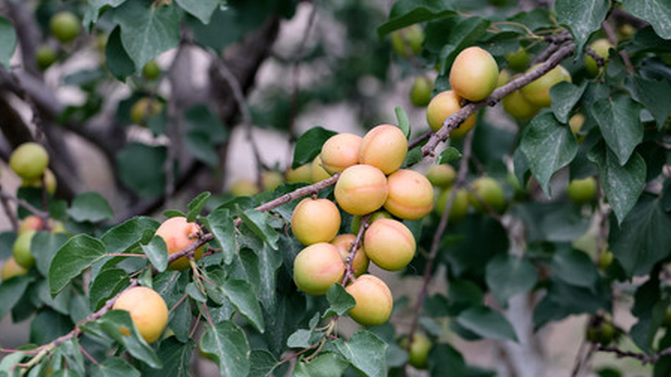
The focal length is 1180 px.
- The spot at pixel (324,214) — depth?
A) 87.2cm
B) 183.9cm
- A
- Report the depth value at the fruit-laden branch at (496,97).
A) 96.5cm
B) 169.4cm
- A
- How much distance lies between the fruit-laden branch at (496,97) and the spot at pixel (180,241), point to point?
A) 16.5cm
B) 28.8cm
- B
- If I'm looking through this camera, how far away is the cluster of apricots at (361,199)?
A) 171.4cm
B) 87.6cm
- B
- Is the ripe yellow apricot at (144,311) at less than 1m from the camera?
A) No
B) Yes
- B
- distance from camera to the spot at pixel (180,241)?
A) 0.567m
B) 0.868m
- B
